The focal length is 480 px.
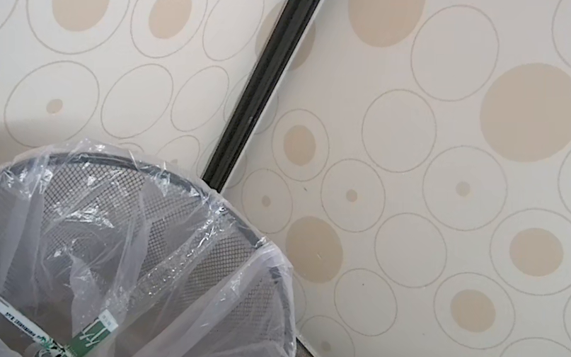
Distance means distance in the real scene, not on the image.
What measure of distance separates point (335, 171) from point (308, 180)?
5.0 centimetres

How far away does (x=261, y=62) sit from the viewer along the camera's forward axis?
731mm

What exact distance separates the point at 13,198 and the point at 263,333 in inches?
7.90

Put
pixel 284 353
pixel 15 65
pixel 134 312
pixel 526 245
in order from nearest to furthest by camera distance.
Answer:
pixel 284 353 → pixel 134 312 → pixel 15 65 → pixel 526 245

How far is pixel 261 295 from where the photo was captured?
1.252 feet

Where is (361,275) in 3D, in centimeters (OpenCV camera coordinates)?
(11.5, 14.2, 72.7)

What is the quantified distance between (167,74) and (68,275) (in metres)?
0.278

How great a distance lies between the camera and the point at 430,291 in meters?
0.671

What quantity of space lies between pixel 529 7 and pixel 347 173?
0.960 feet

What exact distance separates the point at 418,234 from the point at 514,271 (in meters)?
0.127

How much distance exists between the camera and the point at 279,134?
0.766m

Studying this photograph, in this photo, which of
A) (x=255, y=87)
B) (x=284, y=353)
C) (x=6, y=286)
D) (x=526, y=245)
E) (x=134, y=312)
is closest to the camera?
(x=284, y=353)

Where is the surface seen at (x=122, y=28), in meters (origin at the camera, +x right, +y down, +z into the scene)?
(-0.171, -0.144, 0.508)

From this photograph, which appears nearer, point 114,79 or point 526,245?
point 114,79

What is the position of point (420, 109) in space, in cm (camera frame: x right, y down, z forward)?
(17.6, -8.1, 64.1)

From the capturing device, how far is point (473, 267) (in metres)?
0.635

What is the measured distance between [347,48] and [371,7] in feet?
0.188

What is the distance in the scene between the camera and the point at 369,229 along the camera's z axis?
70.8cm

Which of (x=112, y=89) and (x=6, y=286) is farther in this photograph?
(x=112, y=89)

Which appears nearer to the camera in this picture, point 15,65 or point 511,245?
point 15,65

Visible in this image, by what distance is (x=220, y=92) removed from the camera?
2.339 feet

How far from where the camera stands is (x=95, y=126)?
1.854 feet

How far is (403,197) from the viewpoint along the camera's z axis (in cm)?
67.1
